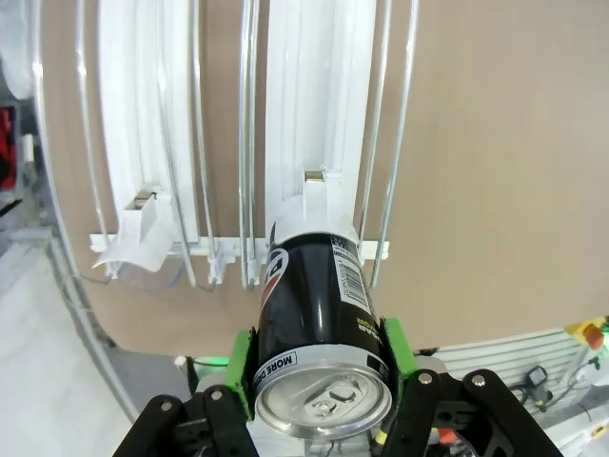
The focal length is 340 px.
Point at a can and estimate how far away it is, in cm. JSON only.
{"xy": [320, 380], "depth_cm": 11.1}
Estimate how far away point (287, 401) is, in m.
0.116
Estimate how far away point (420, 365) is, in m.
0.111
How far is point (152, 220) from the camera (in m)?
0.217
